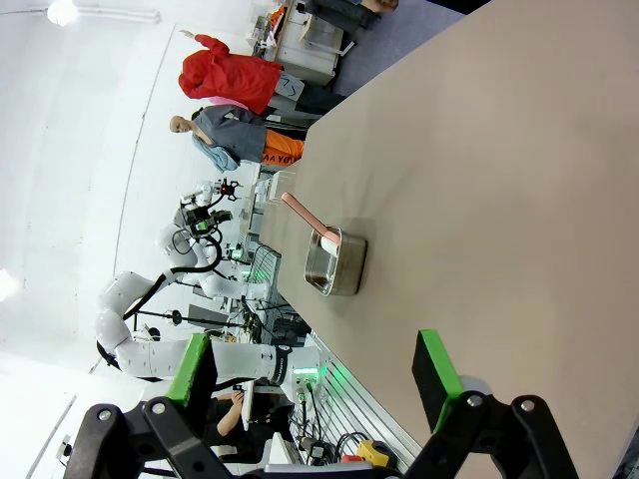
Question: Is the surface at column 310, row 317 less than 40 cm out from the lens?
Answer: nope

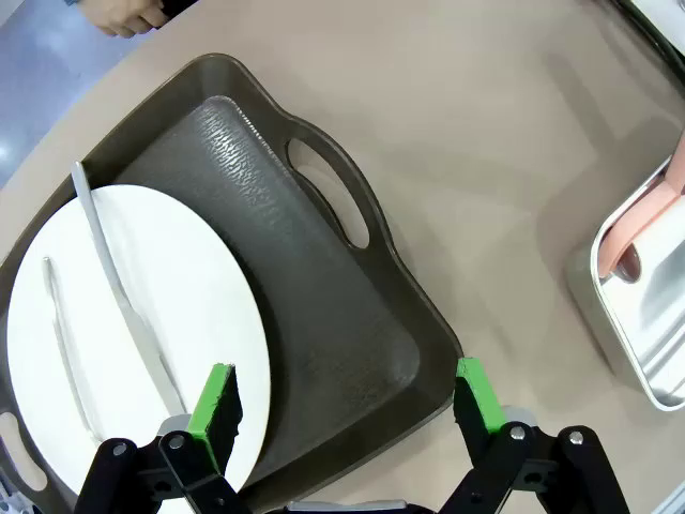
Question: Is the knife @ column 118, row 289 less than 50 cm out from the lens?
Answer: yep

